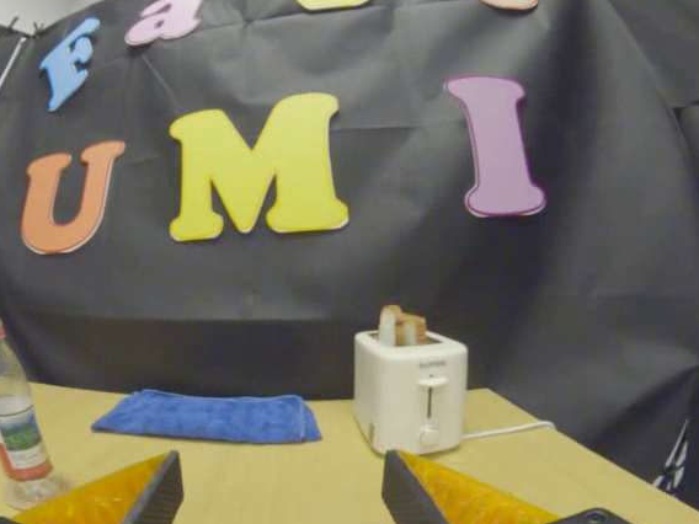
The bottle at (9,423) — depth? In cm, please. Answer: 23.8 centimetres
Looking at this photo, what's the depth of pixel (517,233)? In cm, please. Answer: 64.8 centimetres
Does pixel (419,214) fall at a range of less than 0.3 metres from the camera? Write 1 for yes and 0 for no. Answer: 0
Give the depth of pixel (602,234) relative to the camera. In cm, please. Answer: 62.8 centimetres
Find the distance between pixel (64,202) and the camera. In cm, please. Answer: 76.8 centimetres
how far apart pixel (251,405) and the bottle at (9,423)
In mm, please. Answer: 426 millimetres
